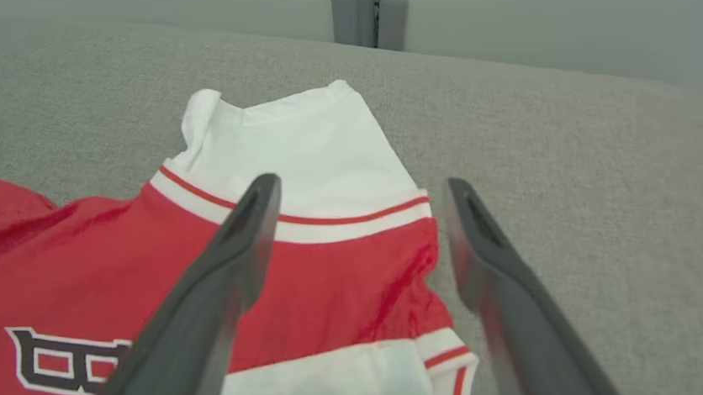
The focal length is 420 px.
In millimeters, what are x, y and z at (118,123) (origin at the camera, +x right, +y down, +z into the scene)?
(-152, -48, 269)

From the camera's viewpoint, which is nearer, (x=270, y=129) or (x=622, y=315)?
(x=622, y=315)

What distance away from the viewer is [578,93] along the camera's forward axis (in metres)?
0.283

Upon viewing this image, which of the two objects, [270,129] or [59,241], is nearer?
[59,241]

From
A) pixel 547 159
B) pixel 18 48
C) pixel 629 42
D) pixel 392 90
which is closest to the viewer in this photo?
pixel 547 159

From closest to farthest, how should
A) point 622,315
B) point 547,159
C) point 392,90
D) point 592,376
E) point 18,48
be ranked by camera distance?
point 592,376
point 622,315
point 547,159
point 392,90
point 18,48

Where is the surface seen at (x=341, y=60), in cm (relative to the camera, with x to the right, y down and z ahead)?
(-0.7, -10.5, 30.5)

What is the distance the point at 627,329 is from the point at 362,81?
0.212 meters

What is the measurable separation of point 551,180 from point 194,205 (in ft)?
0.654

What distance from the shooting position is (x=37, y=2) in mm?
688

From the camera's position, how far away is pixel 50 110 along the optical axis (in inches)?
10.98

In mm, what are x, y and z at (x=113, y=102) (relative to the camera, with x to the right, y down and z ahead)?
(-162, -65, 281)

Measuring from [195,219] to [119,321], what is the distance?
0.185 feet

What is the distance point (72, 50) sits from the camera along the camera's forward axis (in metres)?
0.321

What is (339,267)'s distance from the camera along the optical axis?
202mm

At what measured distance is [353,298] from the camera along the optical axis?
0.621ft

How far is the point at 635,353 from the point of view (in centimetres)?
18.8

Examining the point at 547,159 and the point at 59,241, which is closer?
the point at 59,241

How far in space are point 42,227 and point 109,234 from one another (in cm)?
3.7

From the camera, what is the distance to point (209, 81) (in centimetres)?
29.2

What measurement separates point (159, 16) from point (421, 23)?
0.423 meters

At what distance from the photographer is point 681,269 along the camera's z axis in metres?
0.208

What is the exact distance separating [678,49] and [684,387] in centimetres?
50.3
